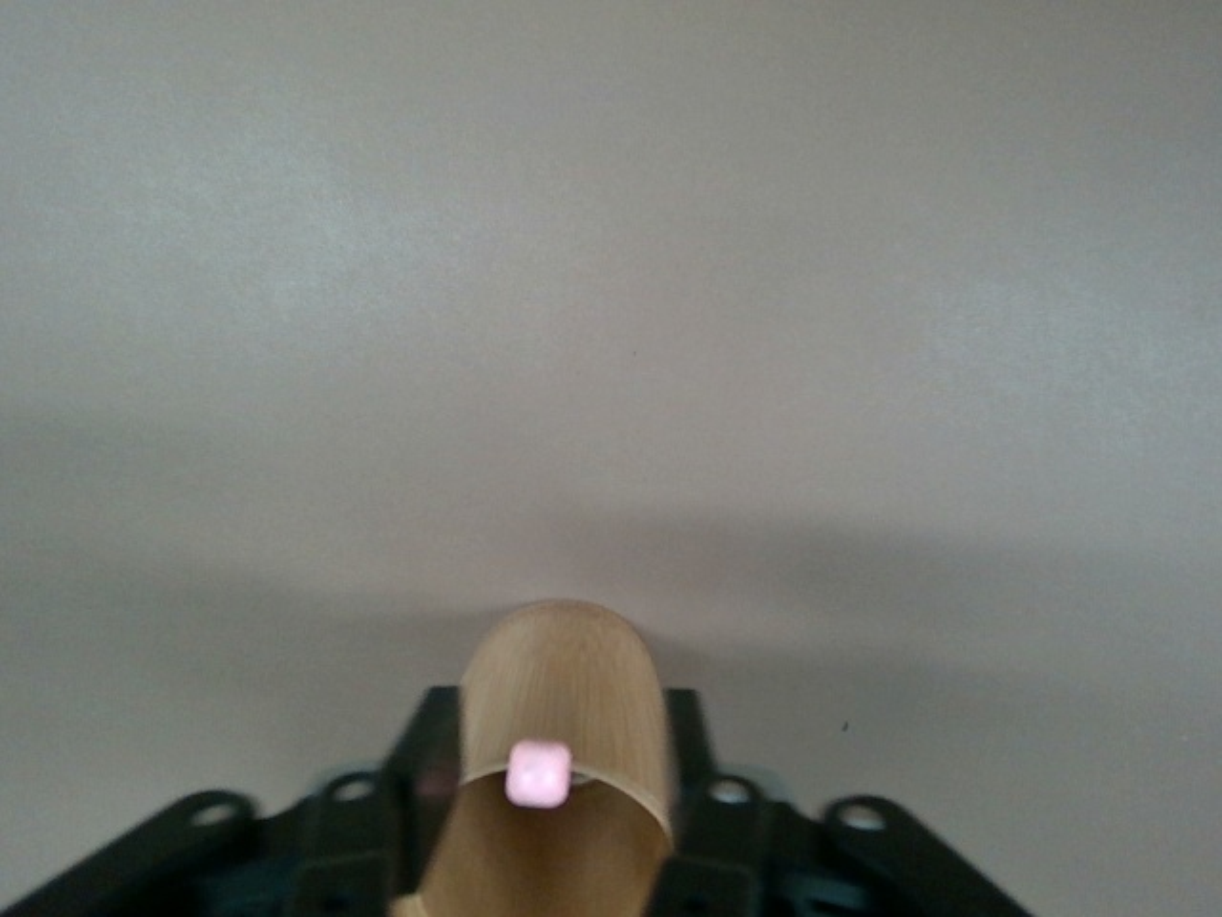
Prompt: How far off is the pink chopstick from whoever took this picture (centimetres)? Round it.
Response: 16 centimeters

